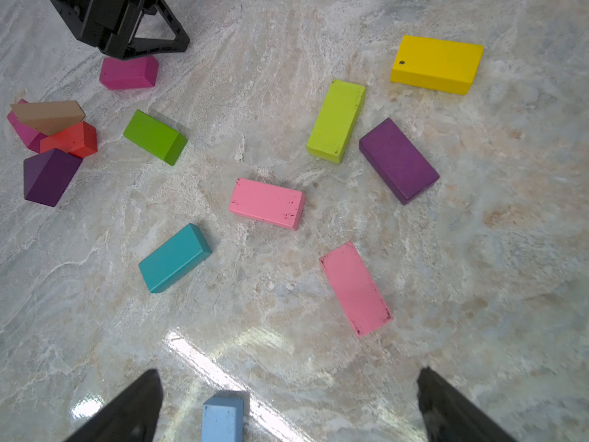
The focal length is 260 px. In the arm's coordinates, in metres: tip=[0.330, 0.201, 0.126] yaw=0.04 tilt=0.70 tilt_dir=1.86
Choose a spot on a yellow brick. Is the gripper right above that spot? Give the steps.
Yellow brick: at (435, 64)
Going straight down, the gripper lands at: (324, 335)
Offset right in the picture ≈ 0.092 m
Offset up in the picture ≈ 0.194 m
Picture right, in the arm's axes = (cos(yaw), sin(yaw)) = (cos(0.04), sin(0.04)) = (0.999, 0.040)
Picture up, in the arm's axes = (-sin(yaw), cos(yaw)) = (-0.040, 0.999)
Move = offset right × picture right + offset up × picture up = 0.092 × (0.999, 0.040) + 0.194 × (-0.040, 0.999) = (0.084, 0.197) m
Target = tip + move = (0.330, 0.201) + (0.084, 0.197) = (0.414, 0.398) m
Length of the move = √(0.084² + 0.197²) = 0.214 m
Lined up (within 0.02 m)? 0.214 ≥ 0.02, so no
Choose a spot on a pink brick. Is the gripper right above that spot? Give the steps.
Pink brick: at (358, 294)
Going straight down, the gripper lands at: (324, 335)
Offset right in the picture ≈ 0.025 m
Offset up in the picture ≈ 0.029 m
Picture right, in the arm's axes = (cos(yaw), sin(yaw)) = (cos(0.04), sin(0.04)) = (0.999, 0.040)
Picture up, in the arm's axes = (-sin(yaw), cos(yaw)) = (-0.040, 0.999)
Move = offset right × picture right + offset up × picture up = 0.025 × (0.999, 0.040) + 0.029 × (-0.040, 0.999) = (0.024, 0.030) m
Target = tip + move = (0.330, 0.201) + (0.024, 0.030) = (0.354, 0.231) m
Length of the move = √(0.024² + 0.030²) = 0.038 m
Lined up (within 0.02 m)? 0.038 ≥ 0.02, so no
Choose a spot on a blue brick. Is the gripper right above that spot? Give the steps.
Blue brick: at (184, 250)
Going straight down, the gripper lands at: (324, 335)
Offset right in the picture ≈ -0.120 m
Offset up in the picture ≈ 0.063 m
Picture right, in the arm's axes = (cos(yaw), sin(yaw)) = (cos(0.04), sin(0.04)) = (0.999, 0.040)
Picture up, in the arm's axes = (-sin(yaw), cos(yaw)) = (-0.040, 0.999)
Move = offset right × picture right + offset up × picture up = -0.120 × (0.999, 0.040) + 0.063 × (-0.040, 0.999) = (-0.122, 0.058) m
Target = tip + move = (0.330, 0.201) + (-0.122, 0.058) = (0.208, 0.259) m
Length of the move = √((-0.122)² + 0.058²) = 0.135 m
Lined up (within 0.02 m)? 0.135 ≥ 0.02, so no
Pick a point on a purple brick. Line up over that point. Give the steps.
Purple brick: at (397, 159)
Going straight down, the gripper lands at: (324, 335)
Offset right in the picture ≈ 0.059 m
Offset up in the picture ≈ 0.124 m
Picture right, in the arm's axes = (cos(yaw), sin(yaw)) = (cos(0.04), sin(0.04)) = (0.999, 0.040)
Picture up, in the arm's axes = (-sin(yaw), cos(yaw)) = (-0.040, 0.999)
Move = offset right × picture right + offset up × picture up = 0.059 × (0.999, 0.040) + 0.124 × (-0.040, 0.999) = (0.054, 0.126) m
Target = tip + move = (0.330, 0.201) + (0.054, 0.126) = (0.384, 0.327) m
Length of the move = √(0.054² + 0.126²) = 0.137 m
Already lined up (within 0.02 m)? 0.137 ≥ 0.02, so no
